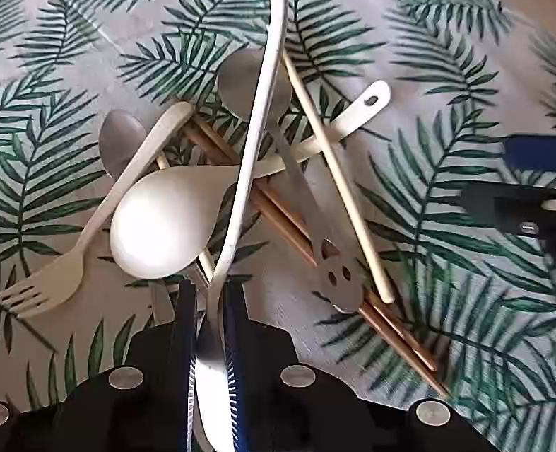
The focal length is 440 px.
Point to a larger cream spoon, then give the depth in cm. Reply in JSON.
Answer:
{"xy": [167, 222], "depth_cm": 18.9}

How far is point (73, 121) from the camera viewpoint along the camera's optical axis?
0.802 feet

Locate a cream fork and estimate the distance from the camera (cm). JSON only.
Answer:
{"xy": [70, 267], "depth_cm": 20.0}

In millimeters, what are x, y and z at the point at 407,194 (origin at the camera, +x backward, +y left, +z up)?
(-220, -68, 15)

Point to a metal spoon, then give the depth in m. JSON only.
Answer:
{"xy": [242, 77], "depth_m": 0.256}

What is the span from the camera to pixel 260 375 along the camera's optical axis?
8.6 centimetres

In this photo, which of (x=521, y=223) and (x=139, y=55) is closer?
(x=521, y=223)

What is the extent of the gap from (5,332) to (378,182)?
0.677ft

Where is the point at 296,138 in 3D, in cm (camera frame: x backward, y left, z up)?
(-23.8, -1.1, 4.8)

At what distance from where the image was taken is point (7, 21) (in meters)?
0.306

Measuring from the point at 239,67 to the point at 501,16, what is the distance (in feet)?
0.753

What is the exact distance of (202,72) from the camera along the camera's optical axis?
0.864 feet

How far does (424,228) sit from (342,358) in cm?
7.7

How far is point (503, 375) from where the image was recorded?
0.175 metres

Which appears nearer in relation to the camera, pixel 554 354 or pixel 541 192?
pixel 541 192

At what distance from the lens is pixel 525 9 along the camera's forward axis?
44.74 inches

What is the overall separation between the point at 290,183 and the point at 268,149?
0.024 metres

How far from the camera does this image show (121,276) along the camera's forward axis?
0.651ft

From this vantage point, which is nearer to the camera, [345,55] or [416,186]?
[416,186]

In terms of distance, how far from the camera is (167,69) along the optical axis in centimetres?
26.4
